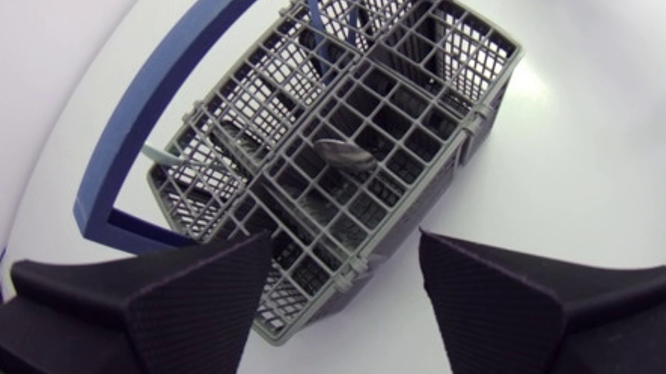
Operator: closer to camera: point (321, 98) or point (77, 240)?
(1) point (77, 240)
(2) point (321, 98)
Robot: 2
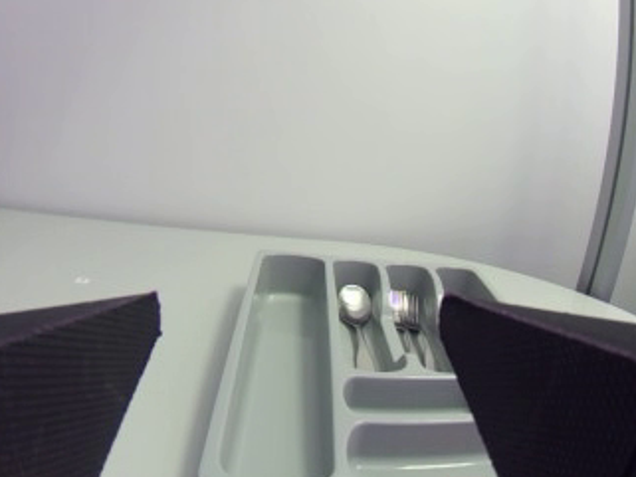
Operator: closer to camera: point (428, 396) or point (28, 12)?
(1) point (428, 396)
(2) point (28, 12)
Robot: 1
